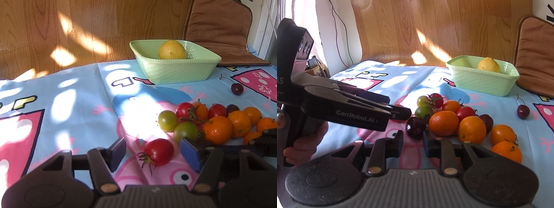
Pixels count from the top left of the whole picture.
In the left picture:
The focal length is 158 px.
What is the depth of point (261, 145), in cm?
14.0
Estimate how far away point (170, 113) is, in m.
0.19
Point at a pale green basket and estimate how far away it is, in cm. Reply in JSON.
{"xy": [173, 73], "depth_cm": 27.7}
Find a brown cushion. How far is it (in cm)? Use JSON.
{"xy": [217, 28], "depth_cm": 49.2}
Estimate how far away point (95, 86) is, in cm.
26.7
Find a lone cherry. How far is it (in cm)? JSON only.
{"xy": [236, 89], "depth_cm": 27.7}
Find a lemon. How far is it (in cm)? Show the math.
Pixel: (171, 49)
Edge pixels: (158, 49), (185, 49)
Apparent size = 185 - 158 = 27 px
Actual size ≈ 6.1 cm
Distance from the camera = focal length · actual size / apparent size = 158 · 6.1 / 27 = 35.7 cm
